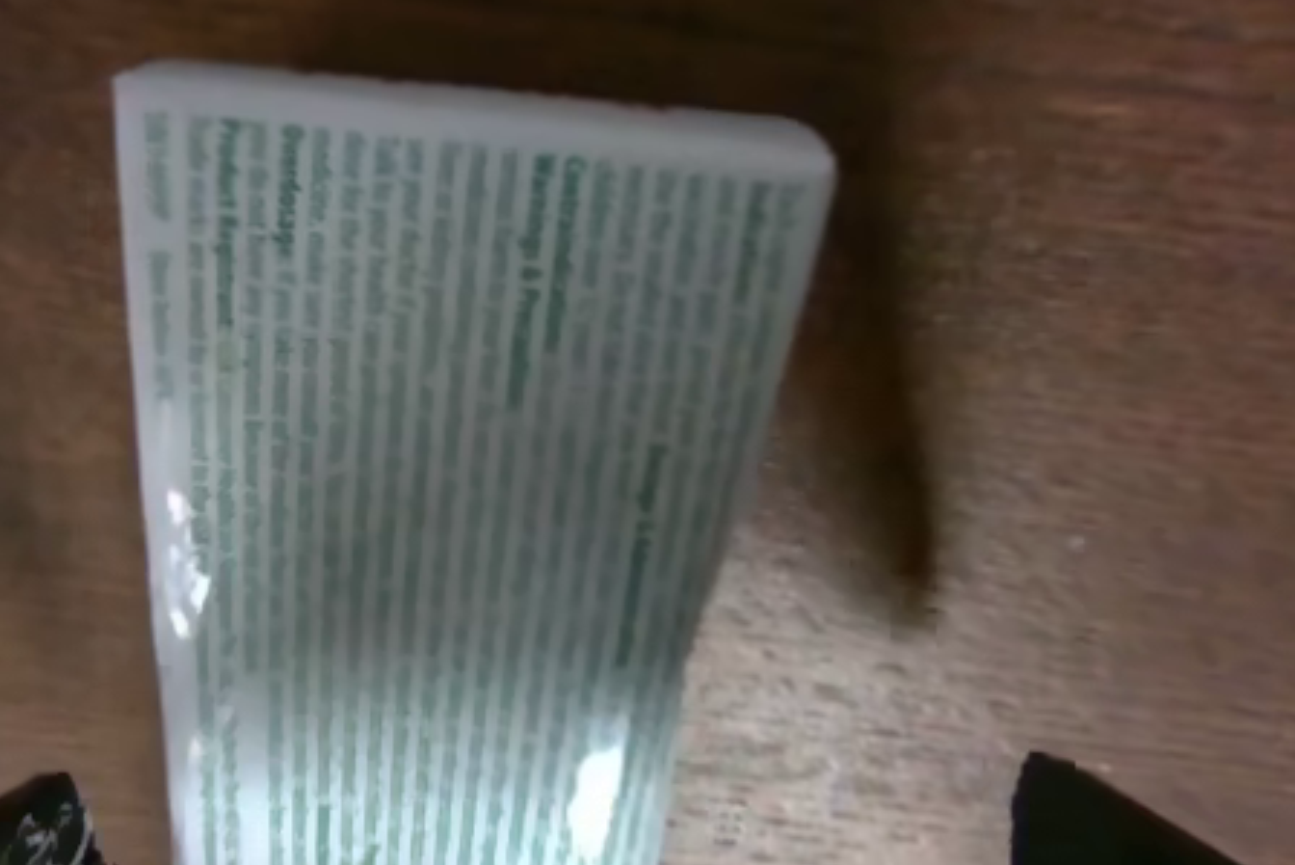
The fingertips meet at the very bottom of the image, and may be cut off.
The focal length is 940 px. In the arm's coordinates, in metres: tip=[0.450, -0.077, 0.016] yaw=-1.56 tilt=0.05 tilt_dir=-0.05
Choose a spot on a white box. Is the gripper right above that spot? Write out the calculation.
White box: at (461, 545)
Spot straight below the gripper: (509, 827)
Gap right in the image ≈ -0.005 m
Gap up in the image ≈ 0.036 m
Image right, in the arm's axes = (cos(yaw), sin(yaw)) = (cos(-1.56), sin(-1.56)) = (0.011, -1.000)
Image up, in the arm's axes = (-sin(yaw), cos(yaw)) = (1.000, 0.011)
Move = gap right × image right + gap up × image up = -0.005 × (0.011, -1.000) + 0.036 × (1.000, 0.011) = (0.036, 0.005) m
Target = tip + move = (0.450, -0.077) + (0.036, 0.005) = (0.486, -0.072) m
Length of the move = √(0.036² + 0.005²) = 0.036 m
Lined up (within 0.02 m)? 0.036 ≥ 0.02, so no
